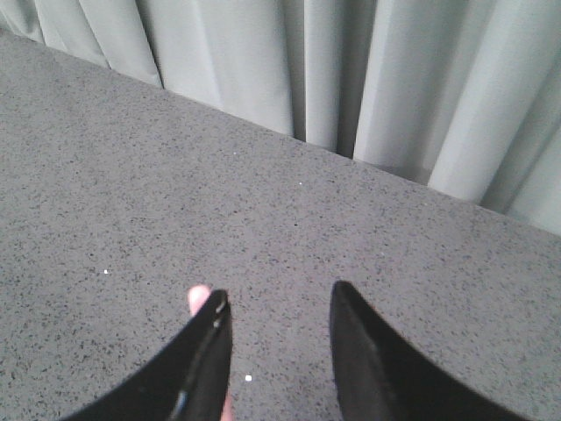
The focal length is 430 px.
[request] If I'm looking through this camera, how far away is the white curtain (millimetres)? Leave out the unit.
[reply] 380
